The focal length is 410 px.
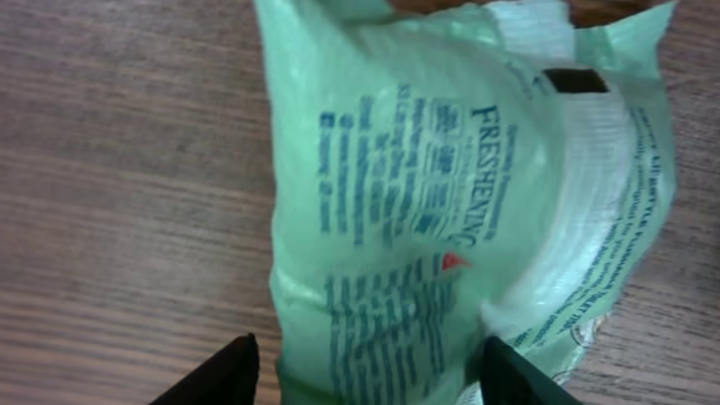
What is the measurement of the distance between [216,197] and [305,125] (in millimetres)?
47

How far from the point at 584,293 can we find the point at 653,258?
0.029m

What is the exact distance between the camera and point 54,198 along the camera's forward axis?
10.8 cm

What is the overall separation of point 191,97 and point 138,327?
74mm

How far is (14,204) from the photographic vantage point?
110 millimetres

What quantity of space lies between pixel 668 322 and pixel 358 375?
87 mm

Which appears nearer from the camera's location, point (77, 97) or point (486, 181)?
point (486, 181)

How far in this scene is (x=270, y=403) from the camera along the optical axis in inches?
5.18

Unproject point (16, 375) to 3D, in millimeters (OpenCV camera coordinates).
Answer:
(-115, 58, 137)

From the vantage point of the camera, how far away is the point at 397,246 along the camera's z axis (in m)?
0.076

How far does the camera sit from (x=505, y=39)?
0.264ft

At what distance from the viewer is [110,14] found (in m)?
0.089

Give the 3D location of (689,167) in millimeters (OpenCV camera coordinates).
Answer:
(76, -8, 90)

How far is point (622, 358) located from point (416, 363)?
7.0 centimetres

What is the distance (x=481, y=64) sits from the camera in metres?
0.073

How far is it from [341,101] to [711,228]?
0.096m

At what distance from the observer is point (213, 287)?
11.5 centimetres

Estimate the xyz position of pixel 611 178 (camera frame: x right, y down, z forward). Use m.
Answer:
(0.048, -0.005, 0.077)

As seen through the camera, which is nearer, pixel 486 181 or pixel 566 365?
pixel 486 181

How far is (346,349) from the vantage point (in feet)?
0.270
